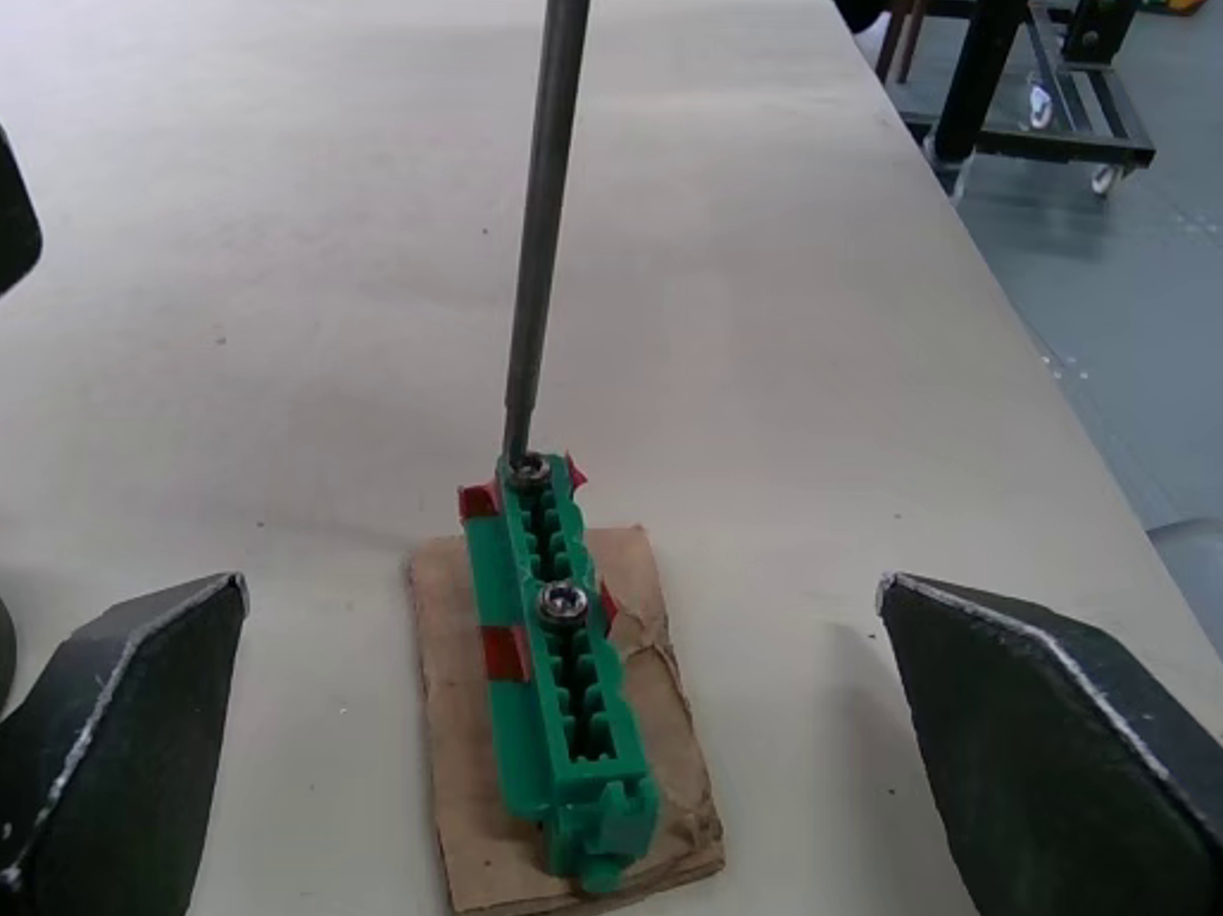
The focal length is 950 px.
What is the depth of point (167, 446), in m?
0.137
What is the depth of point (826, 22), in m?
0.276
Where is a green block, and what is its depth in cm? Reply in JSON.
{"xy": [574, 774], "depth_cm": 8.2}
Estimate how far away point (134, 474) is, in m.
0.133
